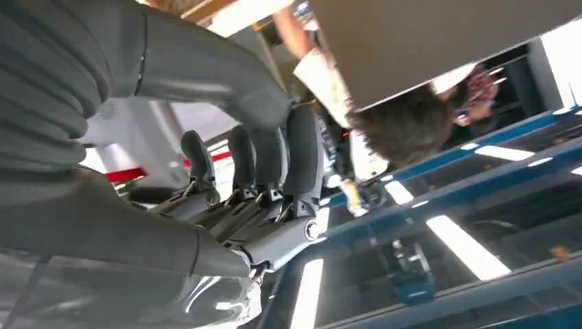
Tell me if pixel <442, 304> is beyond 400 centimeters from the camera. No
For this image, determine the depth of pixel <414, 38>. Pixel <414, 38> appears at a camera distance of 33 centimeters.
Guess how far pixel <417, 265> is from the lens. From the viewpoint of this photo, pixel <417, 265> is 213 centimeters away.
